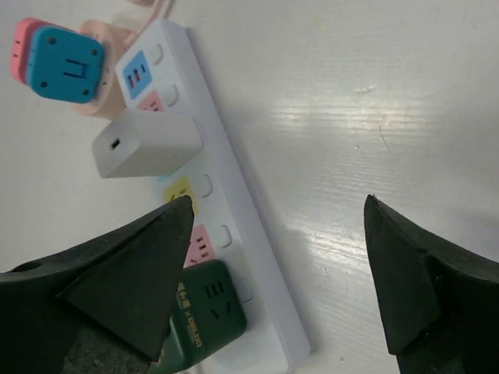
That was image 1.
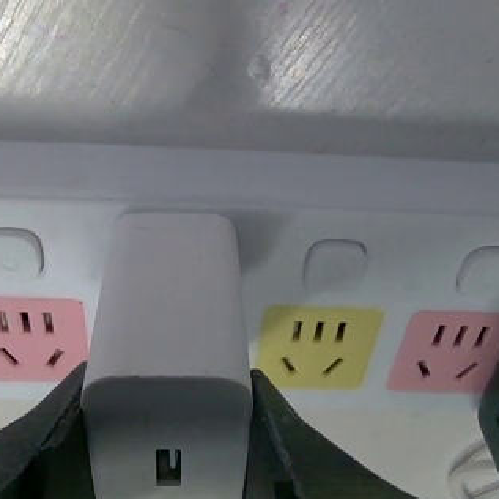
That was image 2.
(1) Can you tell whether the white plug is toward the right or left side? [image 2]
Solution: left
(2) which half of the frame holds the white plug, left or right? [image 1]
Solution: left
